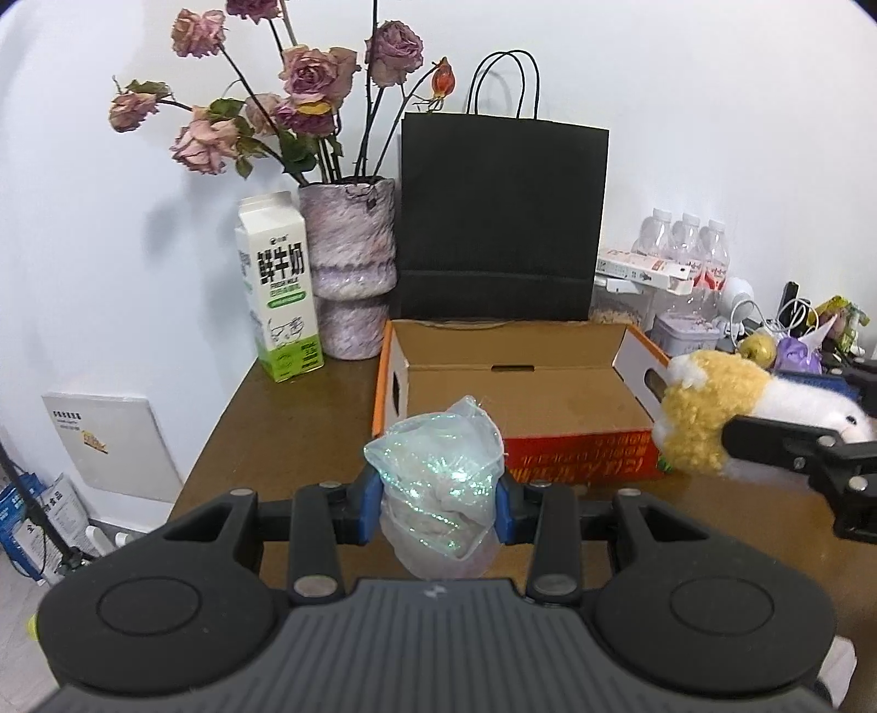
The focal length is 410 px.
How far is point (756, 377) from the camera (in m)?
0.135
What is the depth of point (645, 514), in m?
0.085
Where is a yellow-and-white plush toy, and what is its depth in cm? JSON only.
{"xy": [711, 387], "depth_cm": 14.3}
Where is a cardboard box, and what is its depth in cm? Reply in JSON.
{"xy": [570, 399], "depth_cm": 47.9}
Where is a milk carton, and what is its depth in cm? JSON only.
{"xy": [272, 246], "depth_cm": 42.6}
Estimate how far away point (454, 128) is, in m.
0.422
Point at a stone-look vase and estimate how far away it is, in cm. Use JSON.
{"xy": [351, 246], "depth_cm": 46.4}
